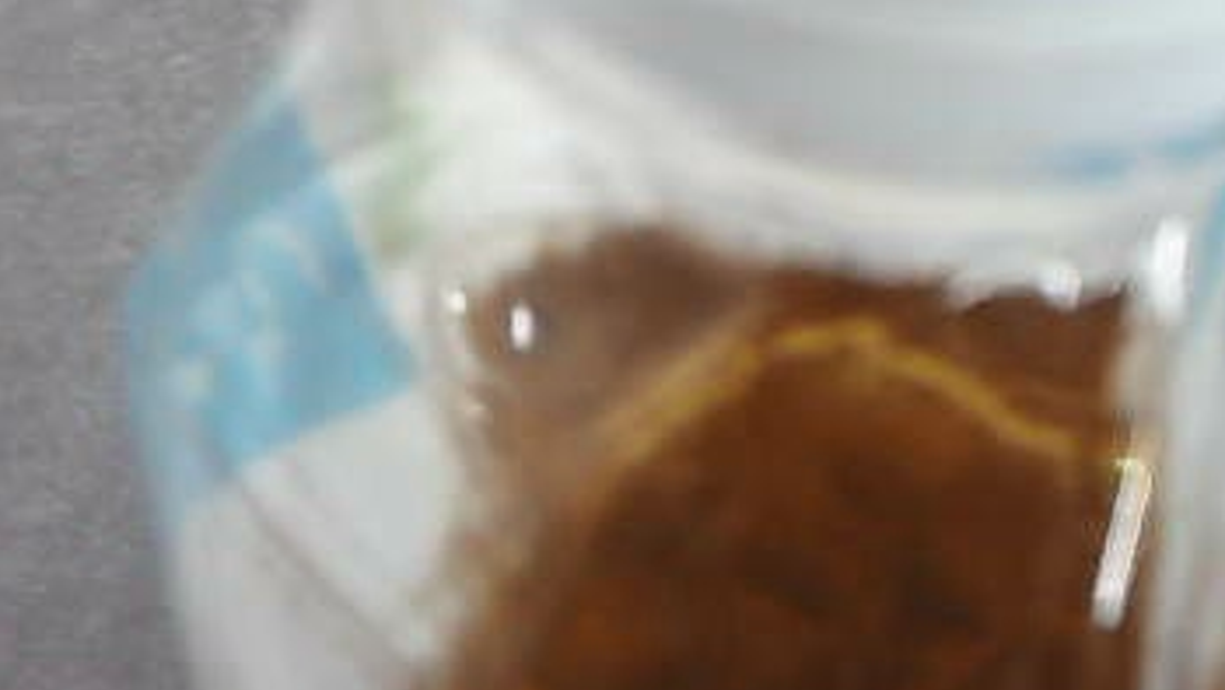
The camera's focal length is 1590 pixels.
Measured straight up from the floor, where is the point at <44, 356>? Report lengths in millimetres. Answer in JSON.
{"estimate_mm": 0}
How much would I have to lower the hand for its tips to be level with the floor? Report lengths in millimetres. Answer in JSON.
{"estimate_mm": 117}
